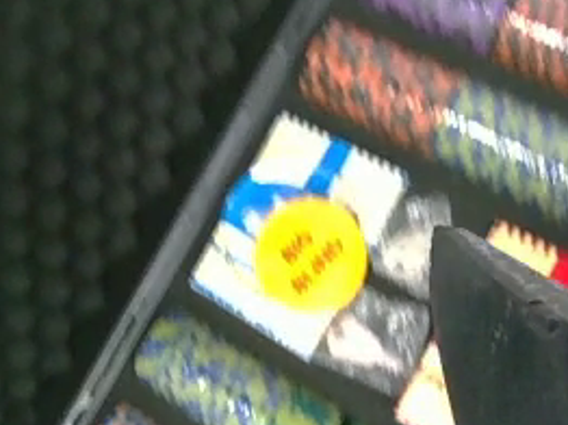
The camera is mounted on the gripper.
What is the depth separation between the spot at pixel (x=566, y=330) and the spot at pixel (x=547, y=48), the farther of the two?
26 cm
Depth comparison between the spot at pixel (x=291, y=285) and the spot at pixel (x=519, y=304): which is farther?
the spot at pixel (x=291, y=285)
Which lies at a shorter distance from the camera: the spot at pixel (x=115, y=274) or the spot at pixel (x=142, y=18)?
the spot at pixel (x=142, y=18)
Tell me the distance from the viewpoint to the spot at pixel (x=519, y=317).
11 cm
